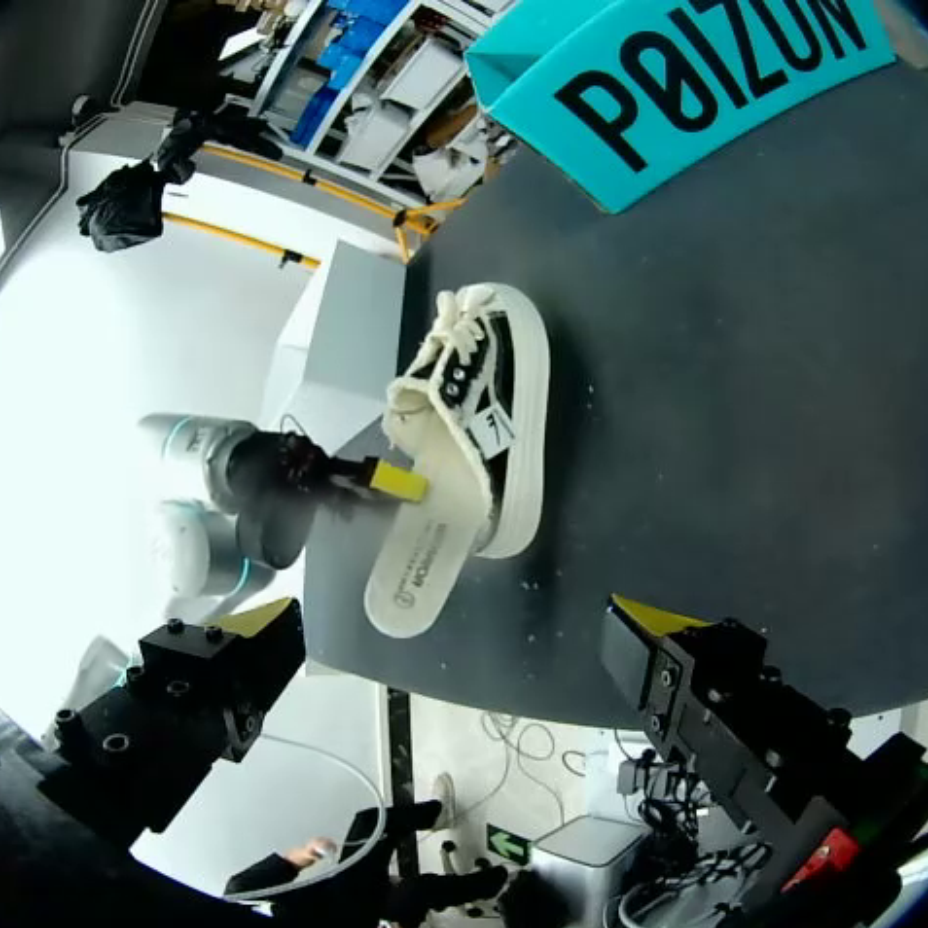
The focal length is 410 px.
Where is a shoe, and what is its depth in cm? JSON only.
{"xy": [471, 399], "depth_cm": 31.2}
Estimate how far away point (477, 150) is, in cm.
180.2
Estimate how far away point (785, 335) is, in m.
0.179
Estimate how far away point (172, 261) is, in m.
1.503
